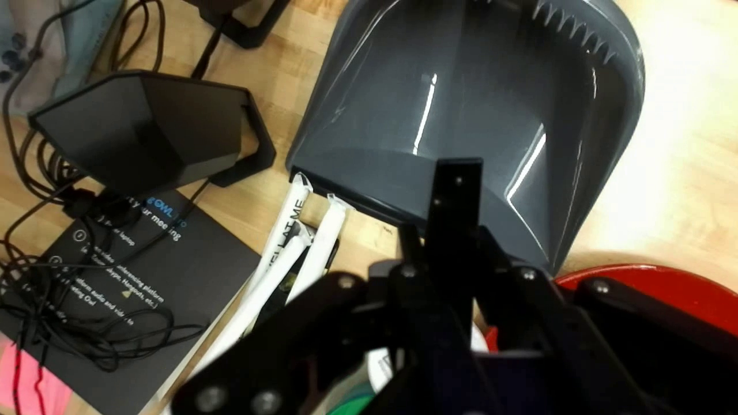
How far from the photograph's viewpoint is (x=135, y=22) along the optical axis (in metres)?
0.362

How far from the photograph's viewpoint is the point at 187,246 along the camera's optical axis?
1.192 feet

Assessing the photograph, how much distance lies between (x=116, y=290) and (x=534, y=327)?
1.163 feet

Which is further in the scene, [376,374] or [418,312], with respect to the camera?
[376,374]

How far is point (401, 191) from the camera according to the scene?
346 mm

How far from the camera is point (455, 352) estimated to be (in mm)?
86

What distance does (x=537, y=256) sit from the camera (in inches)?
13.39

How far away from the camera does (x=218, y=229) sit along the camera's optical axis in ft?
1.211

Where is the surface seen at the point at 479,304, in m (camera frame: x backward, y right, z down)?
(-0.152, 0.039, 0.035)

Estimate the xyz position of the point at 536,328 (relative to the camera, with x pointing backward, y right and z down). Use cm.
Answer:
(-9.8, 3.9, 2.8)

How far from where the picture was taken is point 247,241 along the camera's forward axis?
371 millimetres

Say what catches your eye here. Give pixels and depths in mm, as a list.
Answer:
- black printed box (132,298): 350 mm
- grey dustpan (461,103): 335 mm

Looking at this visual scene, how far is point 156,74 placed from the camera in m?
0.218

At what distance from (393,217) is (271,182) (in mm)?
109

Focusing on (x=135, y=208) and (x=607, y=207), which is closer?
(x=607, y=207)

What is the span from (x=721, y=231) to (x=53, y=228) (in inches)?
22.28

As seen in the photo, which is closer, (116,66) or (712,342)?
(712,342)

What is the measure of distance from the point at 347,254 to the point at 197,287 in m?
0.130
